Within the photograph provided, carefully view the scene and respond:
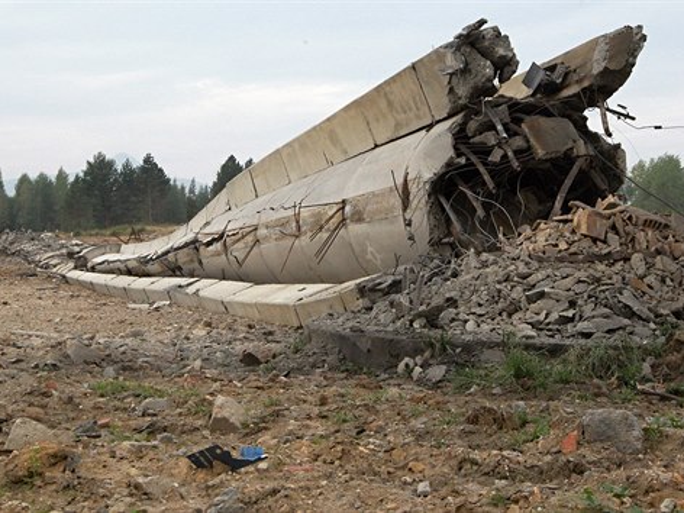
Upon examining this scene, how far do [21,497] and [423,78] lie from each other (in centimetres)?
758

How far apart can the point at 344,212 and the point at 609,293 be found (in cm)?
447

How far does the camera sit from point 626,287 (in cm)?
722

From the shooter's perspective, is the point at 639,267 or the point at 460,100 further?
the point at 460,100

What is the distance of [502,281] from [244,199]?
9.89 m

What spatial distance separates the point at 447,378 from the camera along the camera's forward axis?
6.55 m

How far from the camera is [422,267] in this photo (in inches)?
349

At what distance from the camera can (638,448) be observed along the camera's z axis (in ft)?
13.4

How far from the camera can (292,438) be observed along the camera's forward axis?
4812 mm

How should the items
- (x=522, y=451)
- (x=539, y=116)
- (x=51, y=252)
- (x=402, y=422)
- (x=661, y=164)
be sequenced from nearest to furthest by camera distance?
(x=522, y=451)
(x=402, y=422)
(x=539, y=116)
(x=51, y=252)
(x=661, y=164)

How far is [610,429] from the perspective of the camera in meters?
4.24

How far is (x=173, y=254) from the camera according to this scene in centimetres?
1699

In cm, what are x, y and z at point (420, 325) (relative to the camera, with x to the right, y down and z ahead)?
(68, 59, 728)

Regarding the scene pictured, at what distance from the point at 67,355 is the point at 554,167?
5696 mm

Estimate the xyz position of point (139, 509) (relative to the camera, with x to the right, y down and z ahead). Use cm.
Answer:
(-85, 107, 360)

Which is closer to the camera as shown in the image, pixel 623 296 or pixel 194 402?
pixel 194 402

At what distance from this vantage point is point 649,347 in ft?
20.7

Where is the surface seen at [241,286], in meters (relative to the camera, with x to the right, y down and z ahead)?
(-1.55, 0.46, 13.09)

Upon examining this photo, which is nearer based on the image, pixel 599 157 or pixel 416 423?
pixel 416 423

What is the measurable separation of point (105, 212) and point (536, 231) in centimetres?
6770

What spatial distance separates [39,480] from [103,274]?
16.6 m

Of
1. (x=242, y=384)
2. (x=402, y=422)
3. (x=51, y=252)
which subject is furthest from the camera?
(x=51, y=252)

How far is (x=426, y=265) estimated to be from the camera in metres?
8.86
